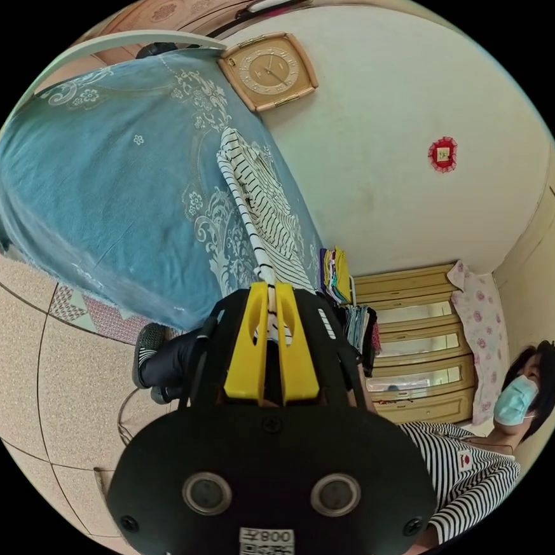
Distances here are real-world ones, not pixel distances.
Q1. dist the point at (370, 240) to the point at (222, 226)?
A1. Going straight from the point at (370, 240) to the point at (222, 226) covers 1.73 m.

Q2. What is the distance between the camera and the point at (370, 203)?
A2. The distance from the camera to the point at (370, 203) is 1.32 m.

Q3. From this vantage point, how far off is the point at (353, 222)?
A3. The point at (353, 222) appears at a camera distance of 1.55 m.

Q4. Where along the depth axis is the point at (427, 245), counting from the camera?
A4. The z-distance from the camera to the point at (427, 245) is 1.62 m.

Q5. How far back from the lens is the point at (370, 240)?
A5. In this image, the depth of the point at (370, 240) is roughly 1.72 m.

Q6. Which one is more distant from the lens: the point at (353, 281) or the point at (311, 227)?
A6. Of the pair the point at (353, 281) and the point at (311, 227), the one farther out is the point at (353, 281).

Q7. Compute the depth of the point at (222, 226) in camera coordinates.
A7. The camera sees the point at (222, 226) at a depth of 0.44 m.

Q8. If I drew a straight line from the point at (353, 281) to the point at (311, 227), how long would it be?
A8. distance from the point at (353, 281) to the point at (311, 227) is roughly 1.12 m

